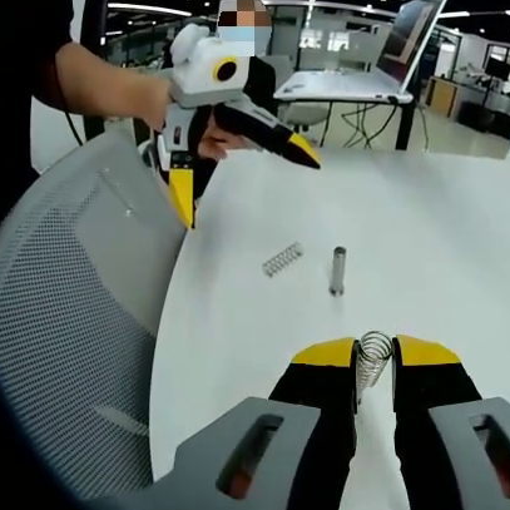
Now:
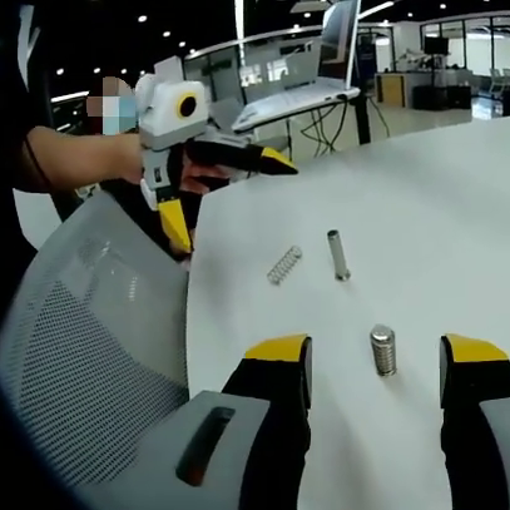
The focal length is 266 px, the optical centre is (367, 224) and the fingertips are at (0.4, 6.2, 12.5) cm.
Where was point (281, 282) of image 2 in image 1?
[275, 275]
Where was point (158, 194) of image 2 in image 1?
[172, 158]
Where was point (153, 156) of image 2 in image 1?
[178, 112]
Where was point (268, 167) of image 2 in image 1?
[293, 154]
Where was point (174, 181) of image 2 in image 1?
[193, 145]
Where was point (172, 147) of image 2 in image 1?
[200, 107]
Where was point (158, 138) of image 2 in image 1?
[188, 96]
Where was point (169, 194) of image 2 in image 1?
[184, 161]
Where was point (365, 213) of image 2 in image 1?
[378, 224]
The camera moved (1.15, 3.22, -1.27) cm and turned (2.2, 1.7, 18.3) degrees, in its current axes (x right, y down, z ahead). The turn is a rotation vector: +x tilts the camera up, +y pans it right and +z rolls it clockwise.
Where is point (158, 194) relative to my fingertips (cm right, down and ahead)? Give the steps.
Match in image 1: (172, 158)
Lens distortion: too large to triangulate
Estimated depth ≈ 17.7 cm
Right of the camera ≈ -18.1 cm
Down from the camera ≈ -2.5 cm
Offset = (right, down, depth) - fingertips = (-18.1, -2.5, 17.7) - (0.4, 6.2, 12.5) = (-18.5, -8.7, 5.2) cm
Would closing now pinch that exact spot? no
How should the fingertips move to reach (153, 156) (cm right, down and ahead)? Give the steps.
Match in image 1: (178, 112)
Lens distortion: too large to triangulate
Estimated depth ≈ 19.4 cm
Right of the camera ≈ -21.3 cm
Down from the camera ≈ -6.8 cm
Offset = (right, down, depth) - fingertips = (-21.3, -6.8, 19.4) - (0.4, 6.2, 12.5) = (-21.7, -13.0, 6.9) cm
Would closing now pinch that exact spot? no
